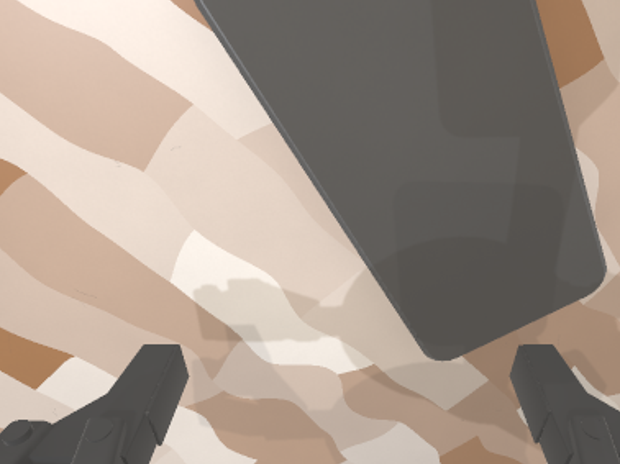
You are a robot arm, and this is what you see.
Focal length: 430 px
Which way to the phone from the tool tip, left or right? right
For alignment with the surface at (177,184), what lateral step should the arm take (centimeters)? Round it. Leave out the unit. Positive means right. -5
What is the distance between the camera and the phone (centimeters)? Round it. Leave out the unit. 11
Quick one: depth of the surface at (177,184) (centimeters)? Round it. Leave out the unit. 12
